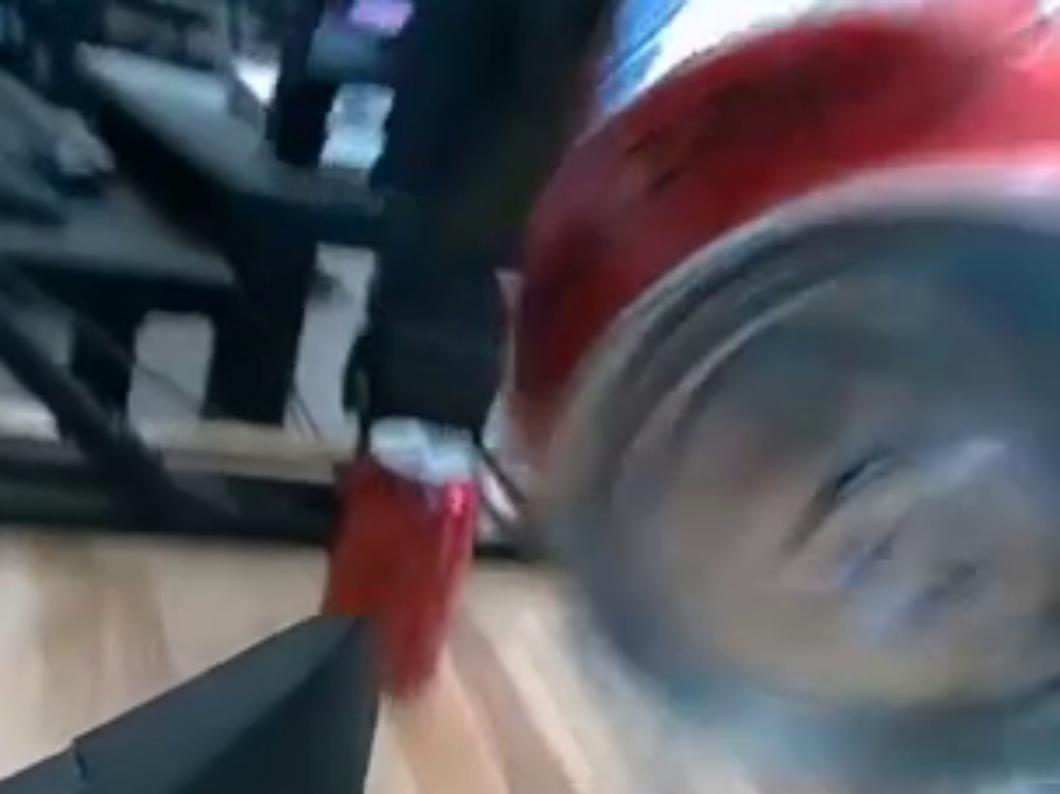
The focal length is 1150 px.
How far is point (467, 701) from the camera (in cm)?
60.2
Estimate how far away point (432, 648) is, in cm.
57.5
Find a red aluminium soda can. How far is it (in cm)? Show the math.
Location: (397, 568)
Edge pixels: (332, 544), (467, 568)
Size in the image = sqrt((467 - 332)^2 + (568 - 544)^2) = 137 px
Physical size ≈ 6.6 cm
Depth = focal length * physical size / size in the image = 1150 * 6.6 / 137 = 55.4 cm
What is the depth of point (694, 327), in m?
0.080
